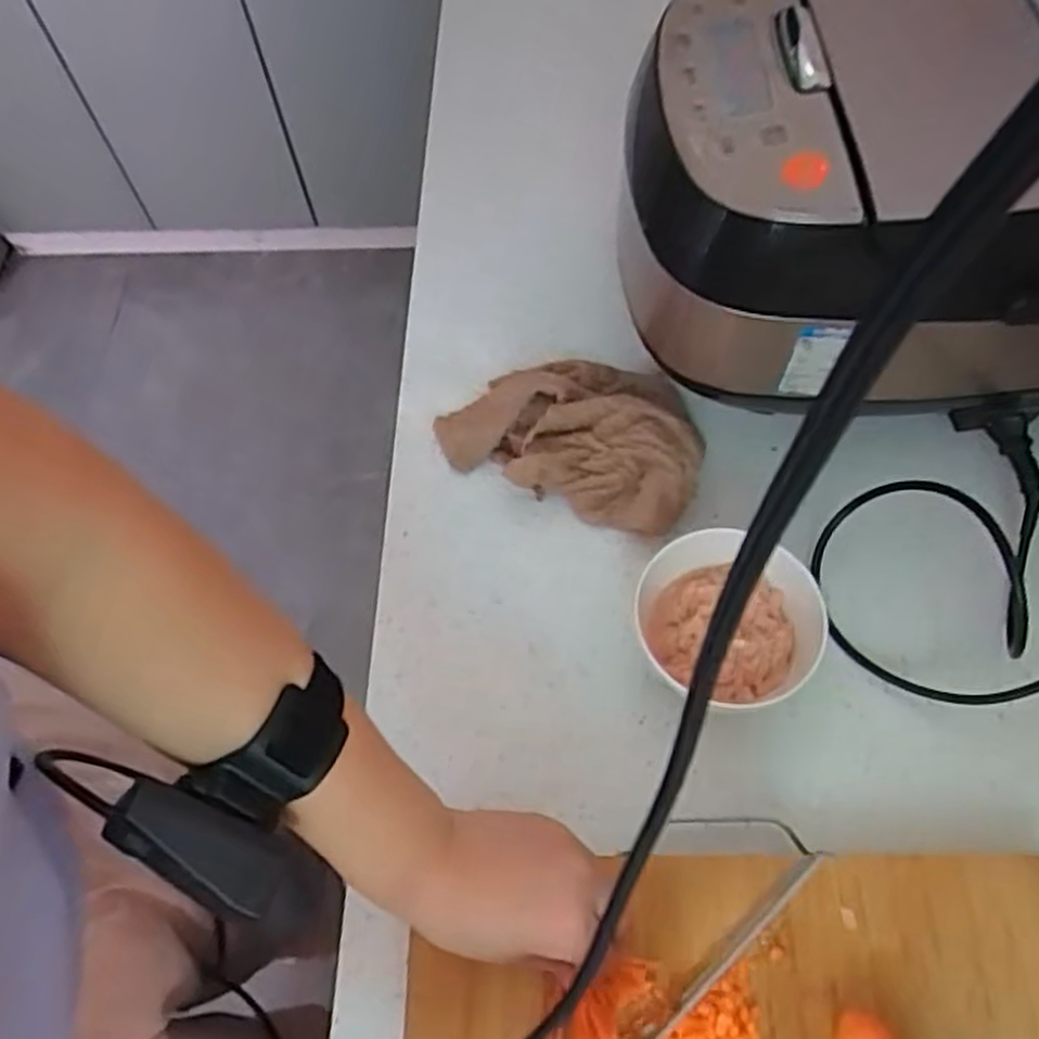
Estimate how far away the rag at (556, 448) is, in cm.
62.7
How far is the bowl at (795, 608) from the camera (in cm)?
53.5
